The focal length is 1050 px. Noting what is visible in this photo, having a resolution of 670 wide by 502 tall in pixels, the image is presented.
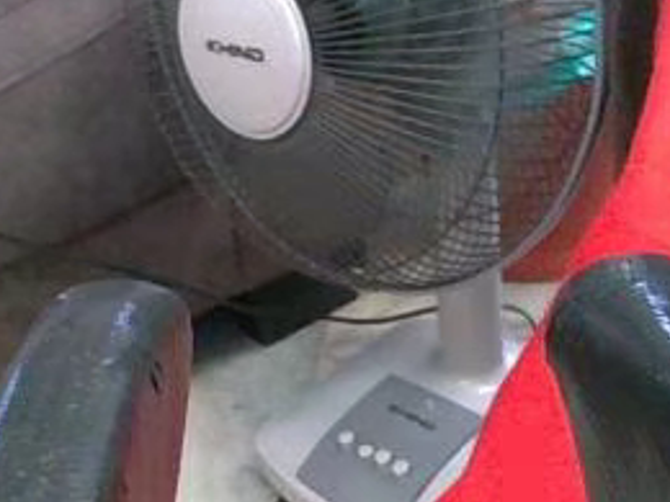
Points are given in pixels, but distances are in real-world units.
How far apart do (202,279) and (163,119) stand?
0.213 meters

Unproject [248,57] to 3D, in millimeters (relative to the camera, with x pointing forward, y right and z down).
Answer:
(567, -48, -105)

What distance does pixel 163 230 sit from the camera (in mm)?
829

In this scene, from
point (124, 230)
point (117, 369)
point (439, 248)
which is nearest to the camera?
point (117, 369)

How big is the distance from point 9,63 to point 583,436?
655 millimetres

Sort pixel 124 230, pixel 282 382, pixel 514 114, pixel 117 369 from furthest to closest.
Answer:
pixel 282 382 → pixel 124 230 → pixel 514 114 → pixel 117 369

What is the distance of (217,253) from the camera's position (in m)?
0.873

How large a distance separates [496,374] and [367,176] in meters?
0.303

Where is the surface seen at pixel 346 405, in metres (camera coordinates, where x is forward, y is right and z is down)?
(0.834, 0.008, 0.123)

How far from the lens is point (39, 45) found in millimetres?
704

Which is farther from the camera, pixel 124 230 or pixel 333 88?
pixel 124 230

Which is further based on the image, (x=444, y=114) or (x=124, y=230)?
(x=124, y=230)

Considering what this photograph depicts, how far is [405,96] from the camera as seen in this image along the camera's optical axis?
548 millimetres

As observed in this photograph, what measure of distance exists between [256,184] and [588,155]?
0.642ft

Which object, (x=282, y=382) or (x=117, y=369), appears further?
(x=282, y=382)

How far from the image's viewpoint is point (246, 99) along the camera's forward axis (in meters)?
0.579

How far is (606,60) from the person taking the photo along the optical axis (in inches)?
19.16

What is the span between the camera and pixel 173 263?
850 mm

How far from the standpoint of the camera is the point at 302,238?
2.045ft

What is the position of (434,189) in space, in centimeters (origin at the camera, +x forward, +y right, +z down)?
(57.8, 5.4, -3.4)

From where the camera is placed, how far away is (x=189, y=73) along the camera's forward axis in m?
0.609

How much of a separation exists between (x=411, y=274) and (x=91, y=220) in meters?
0.276

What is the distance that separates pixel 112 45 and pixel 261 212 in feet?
0.635
